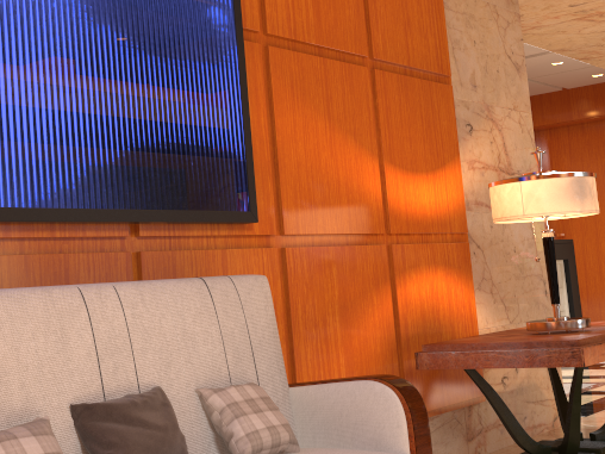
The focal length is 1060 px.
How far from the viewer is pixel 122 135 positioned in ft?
11.0

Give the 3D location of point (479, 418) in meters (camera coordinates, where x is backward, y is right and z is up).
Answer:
(-5.33, 0.86, -0.94)

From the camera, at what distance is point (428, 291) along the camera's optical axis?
4.97 metres

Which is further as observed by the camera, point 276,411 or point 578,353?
point 578,353

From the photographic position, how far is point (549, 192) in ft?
14.7

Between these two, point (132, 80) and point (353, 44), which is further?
point (353, 44)

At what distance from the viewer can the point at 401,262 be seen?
4801 millimetres

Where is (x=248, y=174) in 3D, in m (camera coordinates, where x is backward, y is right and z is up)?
(-3.86, -0.20, 0.19)

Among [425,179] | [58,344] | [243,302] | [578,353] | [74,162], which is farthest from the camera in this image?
[425,179]

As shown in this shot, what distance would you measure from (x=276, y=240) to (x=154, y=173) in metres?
0.78

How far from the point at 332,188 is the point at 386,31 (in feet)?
3.11

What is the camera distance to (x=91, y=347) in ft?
9.32

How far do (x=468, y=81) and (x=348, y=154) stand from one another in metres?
1.41

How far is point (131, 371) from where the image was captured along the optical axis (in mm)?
2935

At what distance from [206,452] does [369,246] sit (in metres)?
1.70

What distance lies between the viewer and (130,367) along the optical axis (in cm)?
293

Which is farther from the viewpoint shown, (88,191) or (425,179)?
(425,179)

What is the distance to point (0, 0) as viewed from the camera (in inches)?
118

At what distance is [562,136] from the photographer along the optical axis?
1384 centimetres

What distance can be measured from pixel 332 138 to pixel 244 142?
0.68 meters

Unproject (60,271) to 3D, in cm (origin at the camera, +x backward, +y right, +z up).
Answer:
(-315, -73, -13)

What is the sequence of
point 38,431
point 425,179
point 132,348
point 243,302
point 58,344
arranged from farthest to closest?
1. point 425,179
2. point 243,302
3. point 132,348
4. point 58,344
5. point 38,431

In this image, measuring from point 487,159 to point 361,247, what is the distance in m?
1.49
